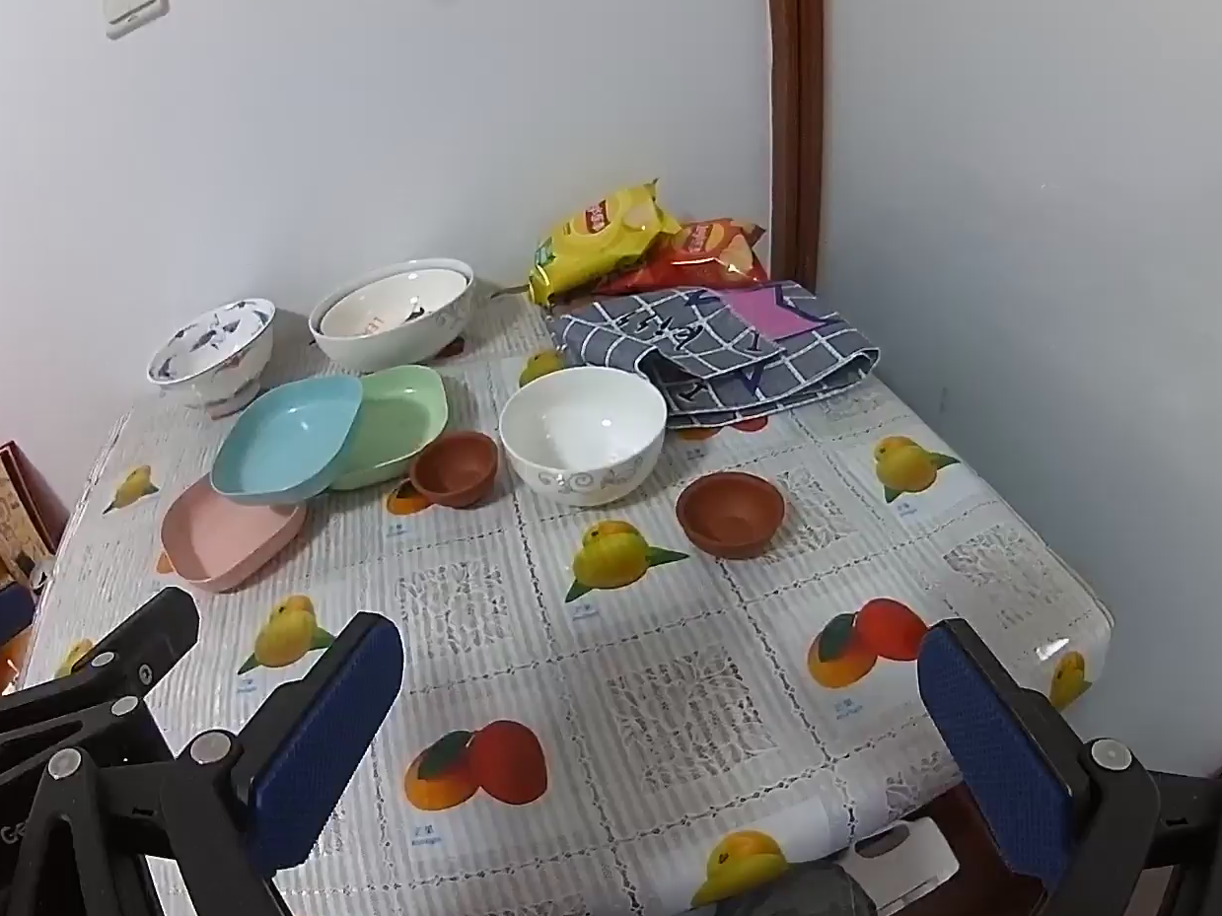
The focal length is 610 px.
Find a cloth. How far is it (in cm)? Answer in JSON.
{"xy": [728, 356], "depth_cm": 54.9}
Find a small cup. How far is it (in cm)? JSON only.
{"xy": [454, 471], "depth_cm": 47.2}
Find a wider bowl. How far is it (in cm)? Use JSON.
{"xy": [284, 449], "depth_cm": 46.3}
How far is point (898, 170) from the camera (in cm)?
61.0
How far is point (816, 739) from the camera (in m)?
0.306
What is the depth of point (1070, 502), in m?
0.493
